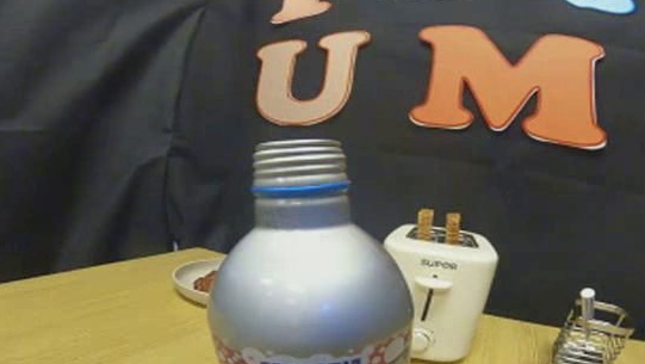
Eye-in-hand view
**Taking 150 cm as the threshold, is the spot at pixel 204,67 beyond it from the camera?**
no

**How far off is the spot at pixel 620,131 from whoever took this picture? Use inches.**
The depth is 22.7 in.

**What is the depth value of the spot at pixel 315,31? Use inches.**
Roughly 34.6 in.

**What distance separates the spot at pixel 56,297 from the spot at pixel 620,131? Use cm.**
Straight line: 101.9 cm.

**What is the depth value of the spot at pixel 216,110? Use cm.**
It's roughly 94.5 cm from the lens.

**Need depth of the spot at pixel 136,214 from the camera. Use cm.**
The spot at pixel 136,214 sits about 85.5 cm away.

